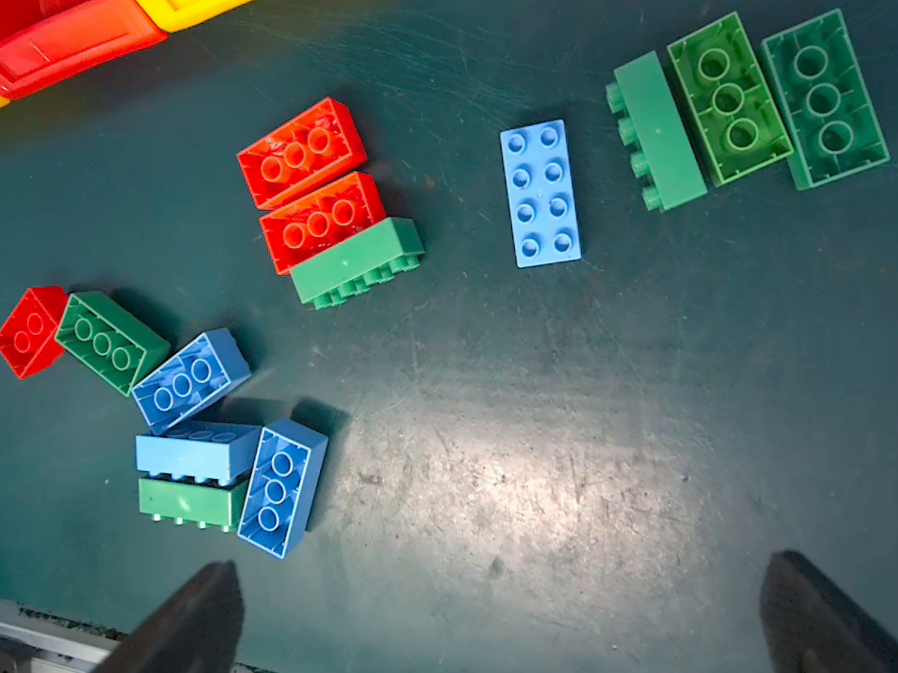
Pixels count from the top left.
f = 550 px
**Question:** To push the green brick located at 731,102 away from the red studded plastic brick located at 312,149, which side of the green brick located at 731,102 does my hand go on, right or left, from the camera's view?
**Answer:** Left

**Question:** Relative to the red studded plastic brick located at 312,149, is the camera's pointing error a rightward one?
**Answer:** Yes

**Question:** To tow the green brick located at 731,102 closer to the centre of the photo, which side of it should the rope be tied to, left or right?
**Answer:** Left

